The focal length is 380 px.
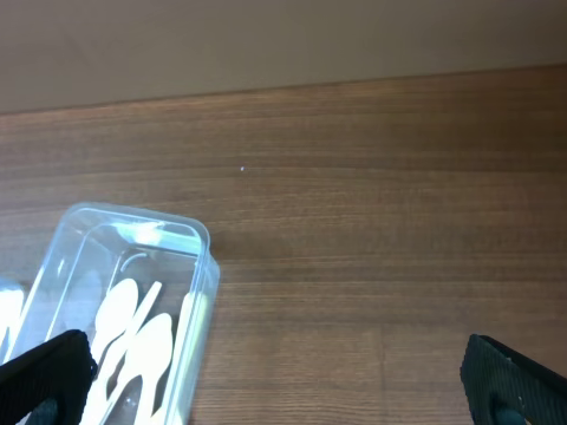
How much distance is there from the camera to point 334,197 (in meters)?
0.420

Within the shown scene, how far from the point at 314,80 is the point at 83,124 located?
292 mm

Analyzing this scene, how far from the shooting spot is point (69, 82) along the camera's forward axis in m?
0.441

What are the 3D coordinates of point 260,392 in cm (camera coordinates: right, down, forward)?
(-2.1, 16.7, 35.5)

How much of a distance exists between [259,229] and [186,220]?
0.115m

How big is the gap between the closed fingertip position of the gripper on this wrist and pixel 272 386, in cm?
29.1

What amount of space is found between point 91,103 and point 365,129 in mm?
342

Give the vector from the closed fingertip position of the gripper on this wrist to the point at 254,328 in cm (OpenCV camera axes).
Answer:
(-2.6, 8.0, 28.1)

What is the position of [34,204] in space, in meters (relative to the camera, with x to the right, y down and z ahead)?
(-0.287, -0.009, 0.434)

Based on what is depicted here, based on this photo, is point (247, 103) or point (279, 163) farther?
point (247, 103)

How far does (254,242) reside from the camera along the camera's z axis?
406 mm

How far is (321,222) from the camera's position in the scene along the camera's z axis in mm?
410

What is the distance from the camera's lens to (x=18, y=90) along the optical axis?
448 mm

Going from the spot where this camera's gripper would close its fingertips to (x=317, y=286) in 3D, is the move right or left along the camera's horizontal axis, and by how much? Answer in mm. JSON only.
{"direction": "right", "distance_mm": 36}

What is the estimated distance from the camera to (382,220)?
0.408 meters

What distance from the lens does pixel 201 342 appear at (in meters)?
0.367

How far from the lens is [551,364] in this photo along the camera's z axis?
352 mm

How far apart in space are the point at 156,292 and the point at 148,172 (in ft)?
0.461

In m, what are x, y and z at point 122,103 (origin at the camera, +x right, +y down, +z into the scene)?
(-0.204, -0.138, 0.478)

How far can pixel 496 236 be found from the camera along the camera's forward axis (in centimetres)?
39.7

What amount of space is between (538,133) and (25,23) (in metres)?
0.551

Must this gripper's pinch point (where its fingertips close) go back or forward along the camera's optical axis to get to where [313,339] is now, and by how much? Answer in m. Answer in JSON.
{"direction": "forward", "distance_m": 0.274}

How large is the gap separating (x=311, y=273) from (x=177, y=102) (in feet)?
0.883

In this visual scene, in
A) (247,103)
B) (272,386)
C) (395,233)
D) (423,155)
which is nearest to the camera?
(272,386)

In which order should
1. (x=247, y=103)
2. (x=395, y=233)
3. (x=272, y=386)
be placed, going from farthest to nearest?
(x=247, y=103)
(x=395, y=233)
(x=272, y=386)

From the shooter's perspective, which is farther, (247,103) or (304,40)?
(247,103)

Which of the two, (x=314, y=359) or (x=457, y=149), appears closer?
(x=314, y=359)
